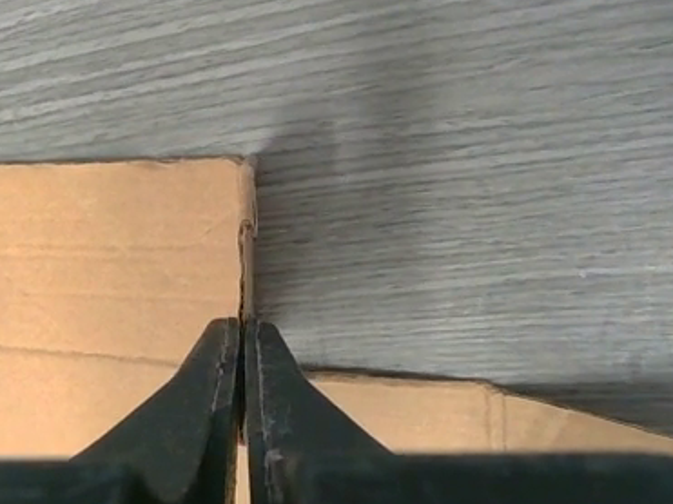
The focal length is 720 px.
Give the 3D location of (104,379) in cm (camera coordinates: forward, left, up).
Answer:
(21.0, 7.1, -3.9)

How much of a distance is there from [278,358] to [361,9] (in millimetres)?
96

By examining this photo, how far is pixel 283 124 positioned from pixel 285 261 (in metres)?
0.037

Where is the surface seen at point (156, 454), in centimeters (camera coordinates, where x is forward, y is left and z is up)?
(7.8, 2.0, -2.2)

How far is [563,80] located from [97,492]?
0.157 meters

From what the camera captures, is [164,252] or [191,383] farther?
[164,252]

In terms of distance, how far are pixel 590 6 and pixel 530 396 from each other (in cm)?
9.4

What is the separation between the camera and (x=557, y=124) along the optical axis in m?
0.171

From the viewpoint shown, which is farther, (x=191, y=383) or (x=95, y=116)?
(x=95, y=116)

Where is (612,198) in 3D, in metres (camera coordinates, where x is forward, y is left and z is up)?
(0.172, -0.063, 0.012)

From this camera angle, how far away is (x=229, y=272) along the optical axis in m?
0.194

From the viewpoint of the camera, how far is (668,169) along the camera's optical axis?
16.8cm

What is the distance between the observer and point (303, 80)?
18.0cm

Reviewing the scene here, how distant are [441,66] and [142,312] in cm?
10.6

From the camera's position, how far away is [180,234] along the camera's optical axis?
0.639ft

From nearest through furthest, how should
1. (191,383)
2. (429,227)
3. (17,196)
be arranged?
1. (191,383)
2. (429,227)
3. (17,196)

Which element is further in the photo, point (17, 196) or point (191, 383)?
point (17, 196)

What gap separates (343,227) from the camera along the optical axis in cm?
18.7

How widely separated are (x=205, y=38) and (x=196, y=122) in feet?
0.072

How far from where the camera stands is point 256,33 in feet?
0.589

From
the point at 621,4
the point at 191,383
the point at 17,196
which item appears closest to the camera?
the point at 191,383

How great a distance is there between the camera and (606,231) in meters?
0.174

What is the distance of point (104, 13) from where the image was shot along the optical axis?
0.187 metres
